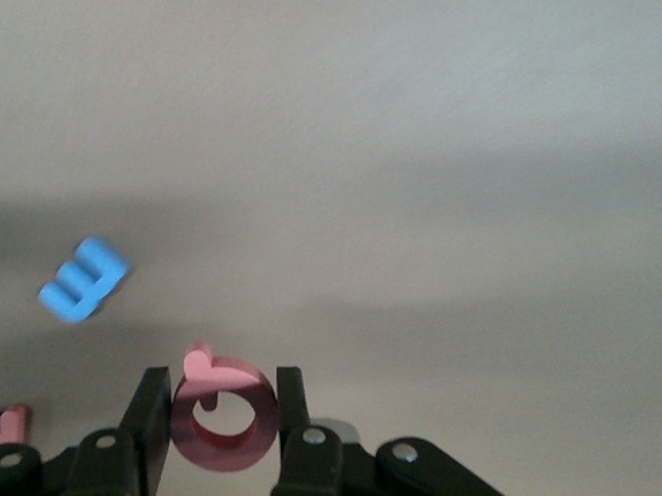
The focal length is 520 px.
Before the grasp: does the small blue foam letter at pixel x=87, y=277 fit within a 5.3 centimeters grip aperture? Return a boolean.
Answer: True
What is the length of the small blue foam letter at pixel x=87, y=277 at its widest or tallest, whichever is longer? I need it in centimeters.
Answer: It measures roughly 3.9 centimeters.
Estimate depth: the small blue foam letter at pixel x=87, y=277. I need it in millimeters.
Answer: About 234 millimeters from the camera.
